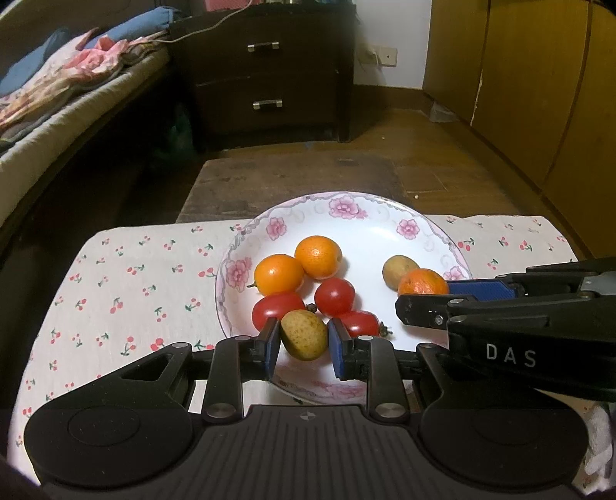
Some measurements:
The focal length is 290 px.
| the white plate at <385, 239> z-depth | 10 in |
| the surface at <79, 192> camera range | 13 in |
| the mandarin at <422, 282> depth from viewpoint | 7 in |
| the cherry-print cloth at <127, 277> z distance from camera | 9 in |
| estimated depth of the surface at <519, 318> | 3 in |
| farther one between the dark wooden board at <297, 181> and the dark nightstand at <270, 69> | the dark nightstand |
